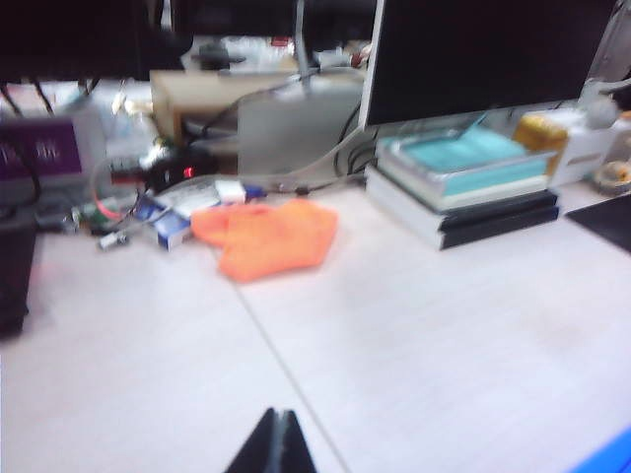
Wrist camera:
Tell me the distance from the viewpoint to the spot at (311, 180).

around 0.84 metres

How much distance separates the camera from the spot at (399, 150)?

around 0.78 metres

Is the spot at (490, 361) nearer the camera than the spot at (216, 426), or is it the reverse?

the spot at (216, 426)

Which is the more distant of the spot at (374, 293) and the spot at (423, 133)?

the spot at (423, 133)

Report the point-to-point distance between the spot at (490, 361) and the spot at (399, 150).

around 0.40 metres

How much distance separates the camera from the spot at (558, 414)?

around 0.47 metres

